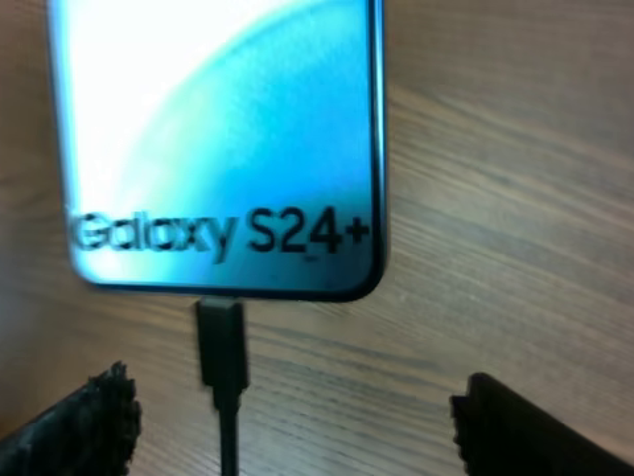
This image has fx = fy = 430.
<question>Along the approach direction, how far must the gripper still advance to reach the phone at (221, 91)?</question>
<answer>0.7 inches</answer>
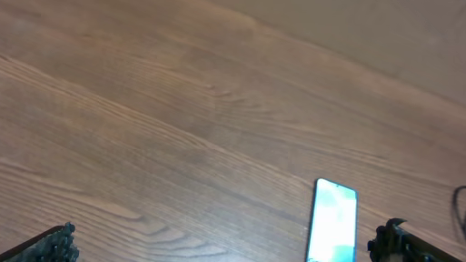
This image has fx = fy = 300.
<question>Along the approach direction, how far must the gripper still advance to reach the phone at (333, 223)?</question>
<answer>11.8 inches</answer>
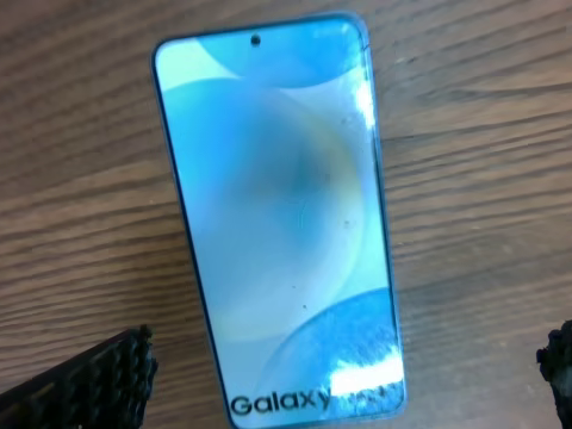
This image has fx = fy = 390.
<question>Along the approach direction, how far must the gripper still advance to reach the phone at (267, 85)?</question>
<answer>2.7 inches</answer>
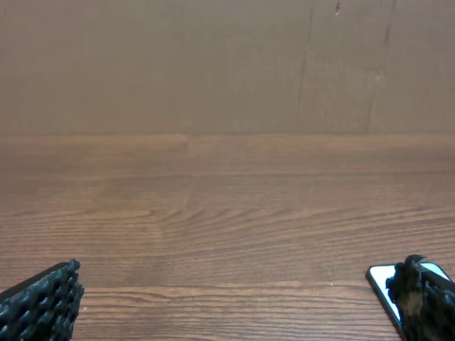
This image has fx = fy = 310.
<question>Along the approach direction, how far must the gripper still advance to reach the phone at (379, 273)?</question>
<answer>6.2 inches</answer>
